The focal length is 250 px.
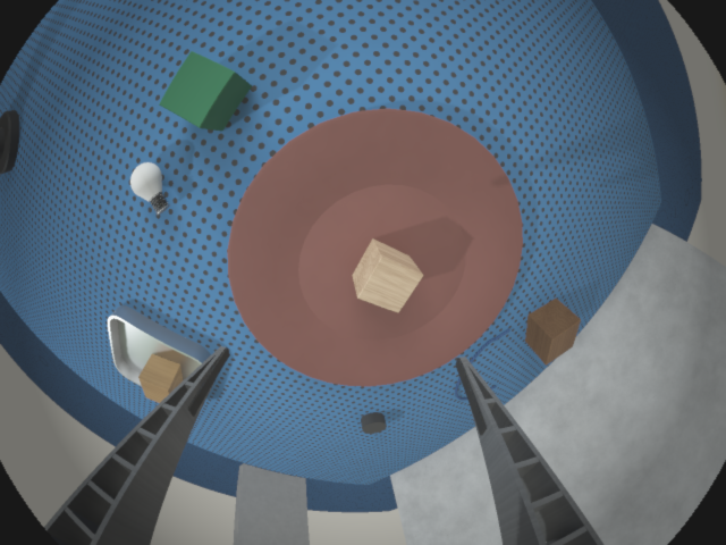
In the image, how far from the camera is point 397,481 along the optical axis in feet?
1.862

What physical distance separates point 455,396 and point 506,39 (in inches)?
17.99

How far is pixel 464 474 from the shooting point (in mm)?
447

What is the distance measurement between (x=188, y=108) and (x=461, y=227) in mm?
228

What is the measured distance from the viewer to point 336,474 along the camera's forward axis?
0.447 meters

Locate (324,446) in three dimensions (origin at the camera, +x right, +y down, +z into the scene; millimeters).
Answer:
(-66, 303, 368)

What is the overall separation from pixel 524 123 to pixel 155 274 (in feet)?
1.246

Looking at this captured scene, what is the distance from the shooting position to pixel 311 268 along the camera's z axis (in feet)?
0.685

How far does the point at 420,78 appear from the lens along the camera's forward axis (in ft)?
0.500

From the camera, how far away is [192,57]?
9.0cm

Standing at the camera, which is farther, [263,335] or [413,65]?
[263,335]

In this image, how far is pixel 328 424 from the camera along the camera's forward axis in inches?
12.99

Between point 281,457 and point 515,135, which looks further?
point 281,457

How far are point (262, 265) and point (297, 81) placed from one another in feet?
0.474

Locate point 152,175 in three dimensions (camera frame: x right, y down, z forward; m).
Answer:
(-0.159, -0.073, 0.135)

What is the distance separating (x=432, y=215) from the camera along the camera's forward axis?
202mm

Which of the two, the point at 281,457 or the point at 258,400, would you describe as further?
the point at 281,457
